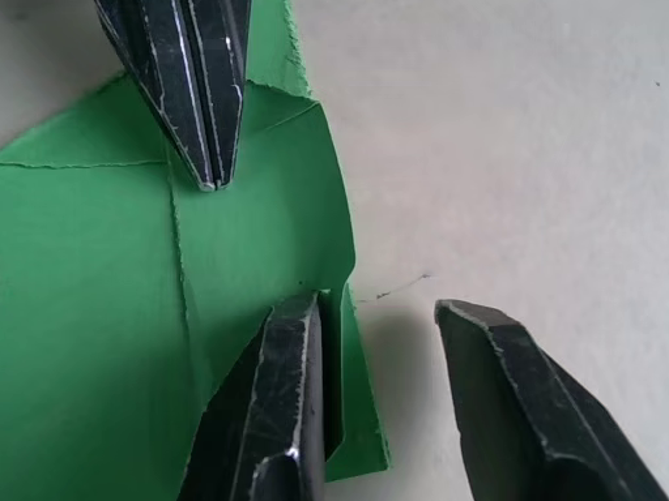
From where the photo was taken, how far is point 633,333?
11.5 centimetres

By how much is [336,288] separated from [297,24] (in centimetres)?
7.6

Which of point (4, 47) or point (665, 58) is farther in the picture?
point (665, 58)

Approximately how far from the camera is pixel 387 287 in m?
0.111

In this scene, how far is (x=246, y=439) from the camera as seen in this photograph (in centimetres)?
6.1

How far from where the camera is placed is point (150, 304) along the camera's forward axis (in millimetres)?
102

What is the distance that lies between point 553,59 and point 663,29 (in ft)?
0.148

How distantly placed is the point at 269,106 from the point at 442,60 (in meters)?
0.052

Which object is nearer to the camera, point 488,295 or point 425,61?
point 488,295

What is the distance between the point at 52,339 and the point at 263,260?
4.2cm

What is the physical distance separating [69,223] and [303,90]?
6.2cm

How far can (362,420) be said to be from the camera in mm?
98

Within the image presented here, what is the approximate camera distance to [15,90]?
12.1 cm

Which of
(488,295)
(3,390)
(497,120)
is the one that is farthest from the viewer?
(497,120)

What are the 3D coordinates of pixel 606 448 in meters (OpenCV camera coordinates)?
(0.033, 0.024, 0.061)

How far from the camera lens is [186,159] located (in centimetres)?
10.7

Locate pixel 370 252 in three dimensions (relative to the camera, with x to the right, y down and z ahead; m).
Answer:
(0.008, 0.000, 0.115)

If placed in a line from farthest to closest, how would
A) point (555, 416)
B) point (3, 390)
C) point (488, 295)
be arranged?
point (488, 295), point (3, 390), point (555, 416)

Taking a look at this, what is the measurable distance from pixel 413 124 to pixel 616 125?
0.060 m

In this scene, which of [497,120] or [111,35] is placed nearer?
[111,35]

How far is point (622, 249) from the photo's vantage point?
0.409 ft

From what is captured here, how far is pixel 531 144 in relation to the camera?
13.5cm

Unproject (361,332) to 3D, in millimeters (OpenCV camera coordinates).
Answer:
(6, 17, 106)
